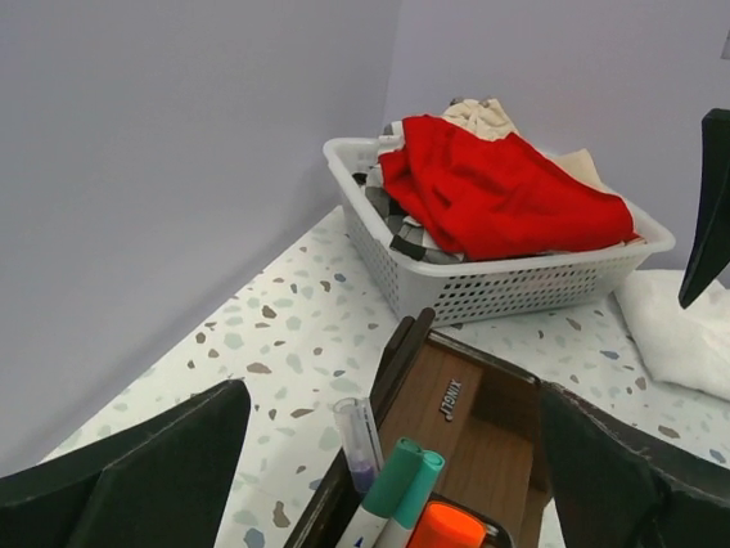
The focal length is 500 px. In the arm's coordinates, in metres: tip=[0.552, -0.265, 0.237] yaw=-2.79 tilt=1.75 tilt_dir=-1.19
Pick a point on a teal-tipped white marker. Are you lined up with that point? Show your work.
Teal-tipped white marker: pixel (387, 513)
Where the gripper would land if lowered vertically: (364, 521)
Offset right in the image ≈ 0.008 m
Offset up in the image ≈ 0.002 m
Image right, in the arm's axes = (cos(yaw), sin(yaw)) = (cos(-2.79), sin(-2.79)) = (-0.939, -0.344)
Image up, in the arm's axes = (-sin(yaw), cos(yaw)) = (0.344, -0.939)
Move = offset right × image right + offset up × image up = 0.008 × (-0.939, -0.344) + 0.002 × (0.344, -0.939) = (-0.007, -0.005) m
New position = tip + move = (0.552, -0.265) + (-0.007, -0.005) = (0.545, -0.270) m
Length of the move = √((-0.007)² + (-0.005)²) = 0.009 m
Lined up (within 0.02 m)? 0.009 < 0.02, so yes
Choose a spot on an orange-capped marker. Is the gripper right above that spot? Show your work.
Orange-capped marker: pixel (437, 544)
Where the gripper would land if lowered vertically: (364, 521)
Offset right in the image ≈ 0.030 m
Offset up in the image ≈ -0.003 m
Image right, in the arm's axes = (cos(yaw), sin(yaw)) = (cos(-2.79), sin(-2.79)) = (-0.939, -0.344)
Image up, in the arm's axes = (-sin(yaw), cos(yaw)) = (0.344, -0.939)
Move = offset right × image right + offset up × image up = 0.030 × (-0.939, -0.344) + (-0.003) × (0.344, -0.939) = (-0.029, -0.008) m
New position = tip + move = (0.552, -0.265) + (-0.029, -0.008) = (0.523, -0.273) m
Length of the move = √((-0.029)² + (-0.008)²) = 0.030 m
Lined up (within 0.02 m)? 0.030 ≥ 0.02, so no
